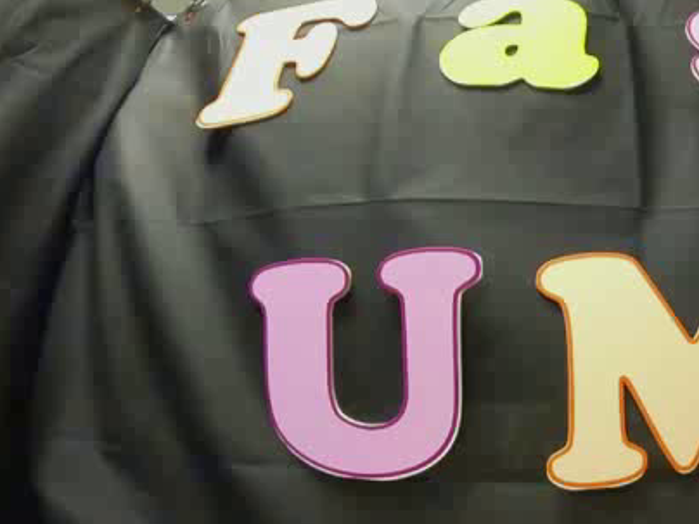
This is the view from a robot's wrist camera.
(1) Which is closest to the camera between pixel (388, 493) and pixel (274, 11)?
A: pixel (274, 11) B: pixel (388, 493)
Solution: B
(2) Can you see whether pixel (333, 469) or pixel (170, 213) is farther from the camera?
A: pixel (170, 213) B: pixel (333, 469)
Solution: A
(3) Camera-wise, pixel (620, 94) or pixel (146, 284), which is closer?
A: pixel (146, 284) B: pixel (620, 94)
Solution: B
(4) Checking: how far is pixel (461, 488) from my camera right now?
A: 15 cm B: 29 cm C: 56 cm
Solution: C
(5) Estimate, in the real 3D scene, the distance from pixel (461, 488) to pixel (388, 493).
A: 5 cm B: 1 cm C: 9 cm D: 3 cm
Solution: C
